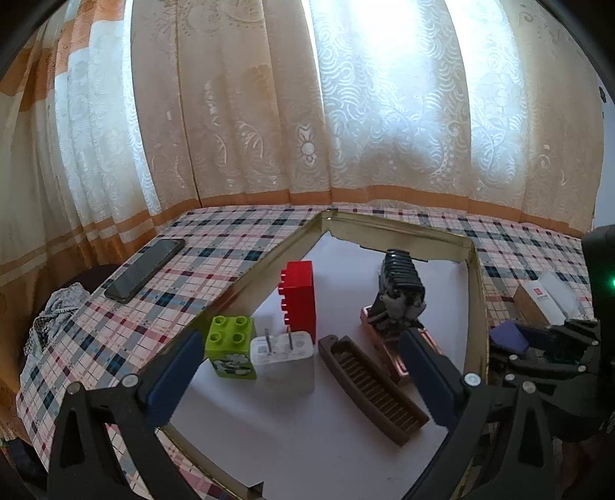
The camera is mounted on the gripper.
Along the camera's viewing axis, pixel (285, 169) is forty-four centimetres out.
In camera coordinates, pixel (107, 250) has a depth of sixty-six centimetres.
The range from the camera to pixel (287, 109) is thirty-four centimetres.
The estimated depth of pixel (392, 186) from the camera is forty-one centimetres.
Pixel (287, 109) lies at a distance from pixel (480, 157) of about thirty-six centimetres.
